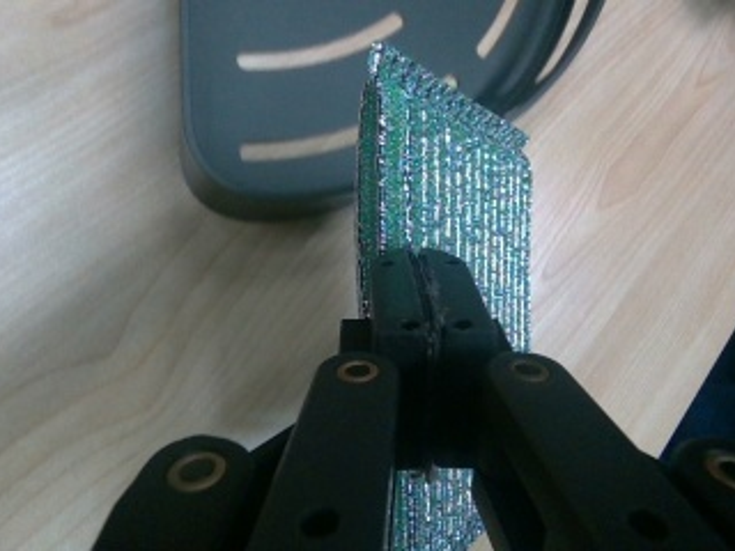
depth at the point at 269,104 (meters): 0.22
dark fan-shaped slotted tray position in the image: 283,113
more distant of the point at 318,251 / the point at 715,47: point at 715,47
